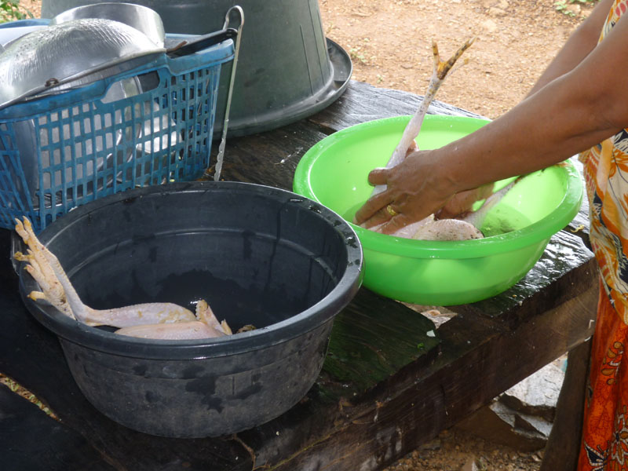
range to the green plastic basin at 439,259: 1.4 m
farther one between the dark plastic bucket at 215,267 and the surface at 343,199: The surface at 343,199
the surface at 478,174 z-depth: 1.4 m
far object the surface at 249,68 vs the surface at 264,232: The surface at 249,68
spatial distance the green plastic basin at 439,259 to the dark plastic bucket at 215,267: 0.3 m
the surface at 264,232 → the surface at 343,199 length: 0.4 m
